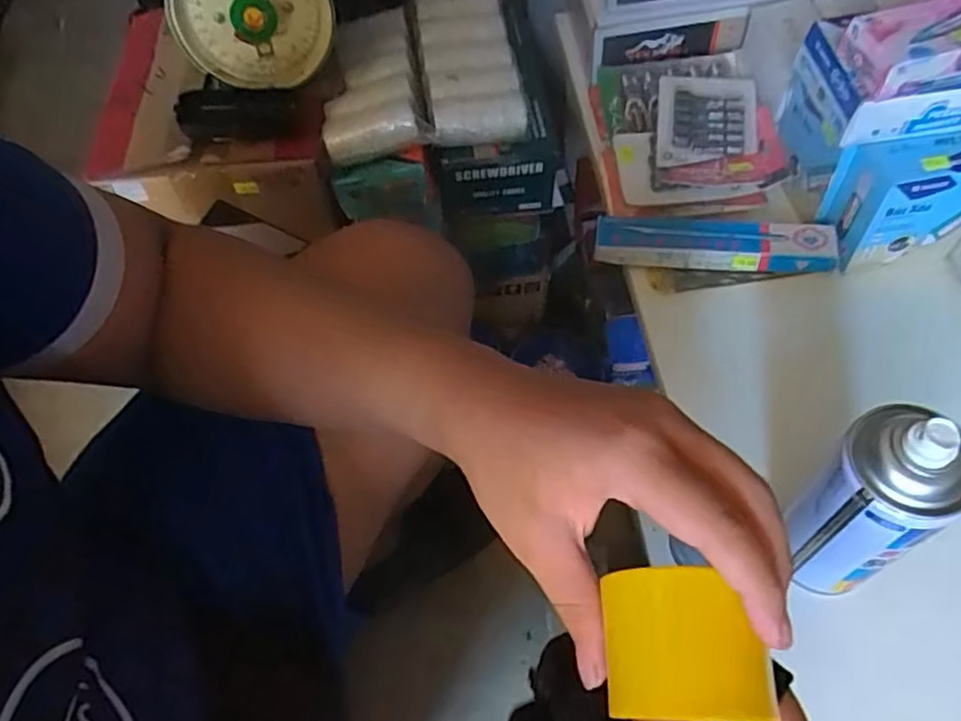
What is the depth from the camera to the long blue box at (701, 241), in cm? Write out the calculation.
Opposite edges: (594, 240), (838, 251)
Actual size parallel to the image plane ≈ 22.1 cm
Size in pixels = √((838 − 594)² + (251 − 240)²) = 244 px
Focal length ≈ 670 px
Depth = focal length × actual size / size in pixels = 670 × 22.1 / 244 = 60.7 cm
